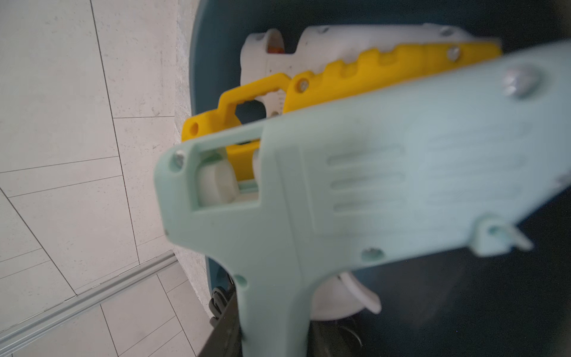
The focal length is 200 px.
The point at column 92, row 193 lies at roughly 344 mm from the camera.
The estimated depth of the point at column 169, row 61 from the camera is 260 mm.
The range from the camera to the point at column 84, row 176 is 315 mm.
